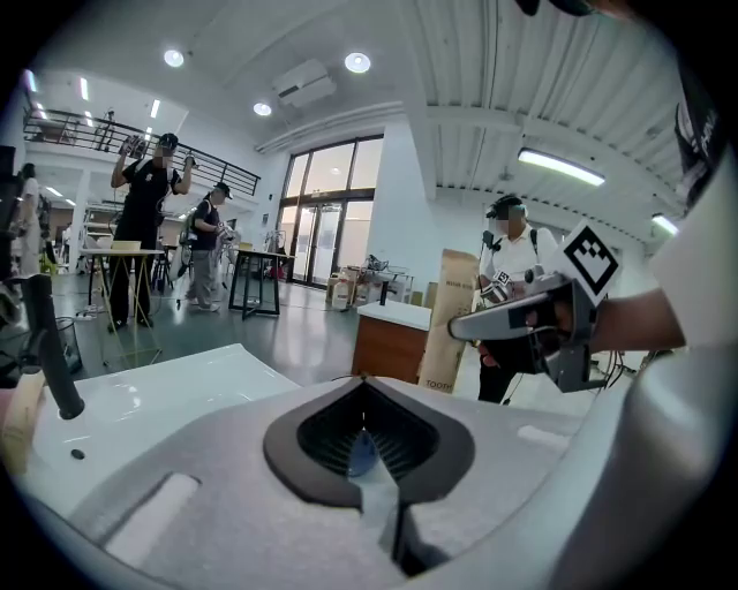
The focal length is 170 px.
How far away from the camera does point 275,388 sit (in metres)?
0.263

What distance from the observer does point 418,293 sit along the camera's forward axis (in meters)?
3.299

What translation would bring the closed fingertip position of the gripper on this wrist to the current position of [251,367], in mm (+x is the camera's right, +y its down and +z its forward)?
(-239, 98, 192)

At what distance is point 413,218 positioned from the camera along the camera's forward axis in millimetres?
3281

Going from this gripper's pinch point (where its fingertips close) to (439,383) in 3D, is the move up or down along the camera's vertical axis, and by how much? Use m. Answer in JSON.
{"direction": "down", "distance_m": 0.051}

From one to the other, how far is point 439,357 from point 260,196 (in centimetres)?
697.6

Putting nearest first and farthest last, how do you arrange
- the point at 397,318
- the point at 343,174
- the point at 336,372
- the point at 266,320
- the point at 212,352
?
the point at 212,352, the point at 397,318, the point at 336,372, the point at 266,320, the point at 343,174

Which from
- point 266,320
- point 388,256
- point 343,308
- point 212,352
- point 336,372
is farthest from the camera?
point 388,256

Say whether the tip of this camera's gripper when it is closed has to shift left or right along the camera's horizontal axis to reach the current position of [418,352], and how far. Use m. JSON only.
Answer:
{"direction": "right", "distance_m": 0.274}

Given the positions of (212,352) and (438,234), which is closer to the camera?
(212,352)

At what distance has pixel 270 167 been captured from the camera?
4.879m

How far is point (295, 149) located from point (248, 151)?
171.8 centimetres

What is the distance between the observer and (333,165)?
4.325m

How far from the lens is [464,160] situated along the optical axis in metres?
2.025

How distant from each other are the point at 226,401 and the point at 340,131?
18.987 ft

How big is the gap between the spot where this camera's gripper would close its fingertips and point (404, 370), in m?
0.933

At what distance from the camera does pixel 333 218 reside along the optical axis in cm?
436.9

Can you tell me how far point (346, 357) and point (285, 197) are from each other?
5701 mm

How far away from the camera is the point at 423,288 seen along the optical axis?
3.263 m

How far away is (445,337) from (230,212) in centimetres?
708.0

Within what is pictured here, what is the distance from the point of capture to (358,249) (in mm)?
4170

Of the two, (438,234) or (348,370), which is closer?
(348,370)

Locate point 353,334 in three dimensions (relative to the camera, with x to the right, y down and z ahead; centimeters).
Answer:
(-14.2, 47.7, 194.4)

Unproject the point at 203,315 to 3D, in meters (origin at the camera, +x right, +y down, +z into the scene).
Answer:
(-1.773, 0.244, 1.489)

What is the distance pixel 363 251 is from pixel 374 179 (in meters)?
1.880

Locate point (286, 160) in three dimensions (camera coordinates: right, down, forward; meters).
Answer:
(-2.685, -4.491, 4.765)
